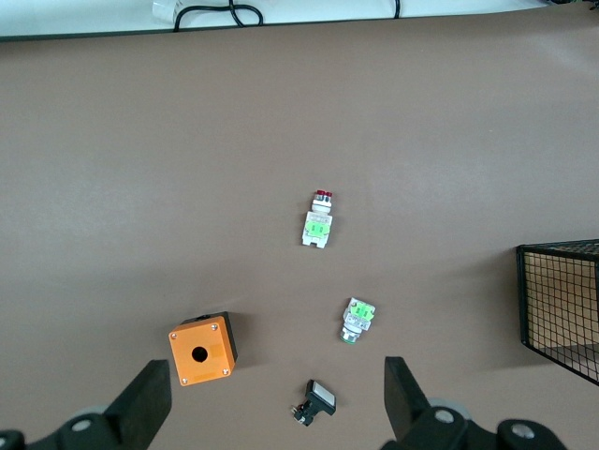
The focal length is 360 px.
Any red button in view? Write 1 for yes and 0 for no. 1
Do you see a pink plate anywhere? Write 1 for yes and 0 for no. 0
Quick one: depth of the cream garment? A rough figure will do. not visible
